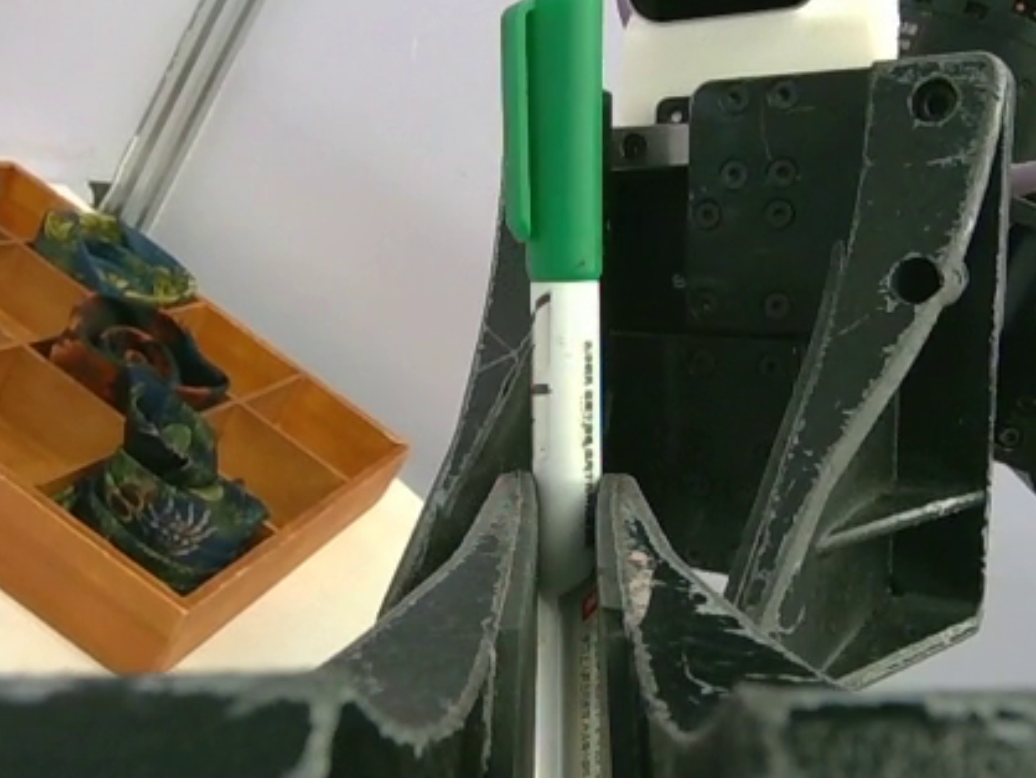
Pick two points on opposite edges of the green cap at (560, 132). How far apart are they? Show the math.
Physical size ≈ 1.4 cm
Edges: (504, 132), (603, 132)
Apparent size = 603 − 504 = 99 px
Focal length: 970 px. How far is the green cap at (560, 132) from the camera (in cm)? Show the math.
Depth = focal length × physical size / apparent size = 970 × 1.4 / 99 = 13.7 cm
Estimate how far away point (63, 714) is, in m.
0.034
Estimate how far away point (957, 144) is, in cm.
15.7
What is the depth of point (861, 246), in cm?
15.9
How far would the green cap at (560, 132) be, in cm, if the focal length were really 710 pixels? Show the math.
Depth = focal length × physical size / apparent size = 710 × 1.4 / 99 = 10.0 cm
